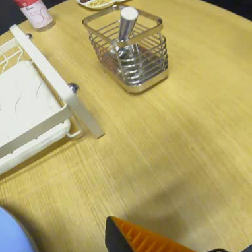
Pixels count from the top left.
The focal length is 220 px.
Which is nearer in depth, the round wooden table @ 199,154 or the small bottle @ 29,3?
The round wooden table
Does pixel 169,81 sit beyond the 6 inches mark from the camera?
Yes
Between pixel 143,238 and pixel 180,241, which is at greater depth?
Pixel 180,241
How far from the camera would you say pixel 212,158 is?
8.0 inches
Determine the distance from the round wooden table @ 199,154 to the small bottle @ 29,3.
18.8 inches
